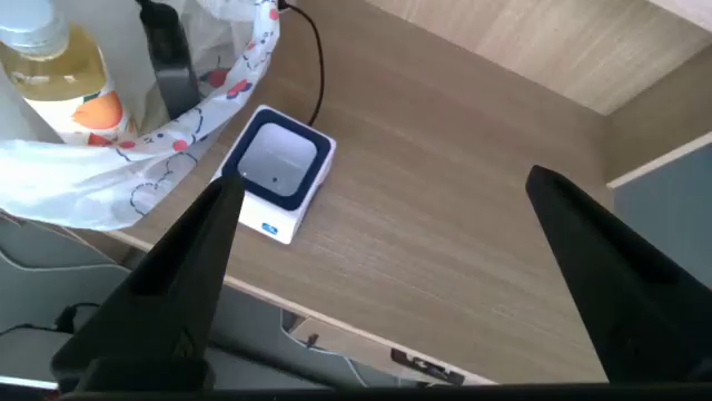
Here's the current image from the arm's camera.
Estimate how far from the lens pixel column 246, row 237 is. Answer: I'd estimate 0.386 metres.
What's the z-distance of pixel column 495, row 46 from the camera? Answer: Pixel column 495, row 46 sits about 0.580 metres away.
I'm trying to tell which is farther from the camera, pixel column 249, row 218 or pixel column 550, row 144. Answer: Pixel column 550, row 144 is the more distant one.
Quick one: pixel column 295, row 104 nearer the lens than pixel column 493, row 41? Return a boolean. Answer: True
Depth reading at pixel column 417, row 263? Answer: That's 0.422 metres.
